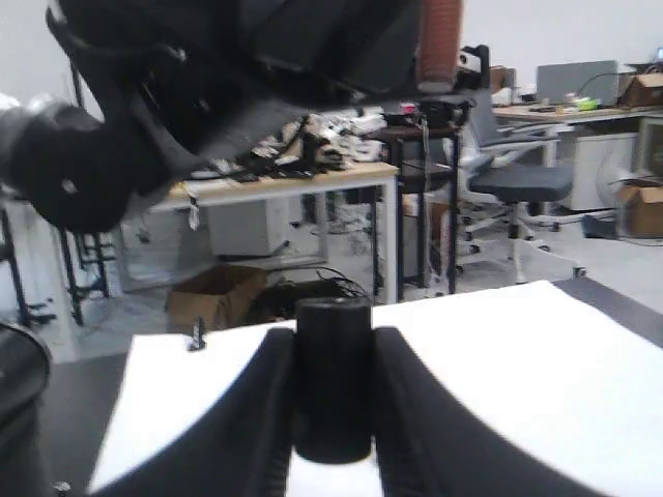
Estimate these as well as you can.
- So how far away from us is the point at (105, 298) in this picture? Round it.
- ~2.6 m
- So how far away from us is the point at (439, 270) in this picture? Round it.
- ~2.5 m
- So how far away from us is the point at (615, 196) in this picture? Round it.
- ~3.1 m
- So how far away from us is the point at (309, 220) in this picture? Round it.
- ~3.6 m
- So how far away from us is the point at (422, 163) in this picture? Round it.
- ~2.1 m
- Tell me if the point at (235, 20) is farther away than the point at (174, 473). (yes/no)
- yes
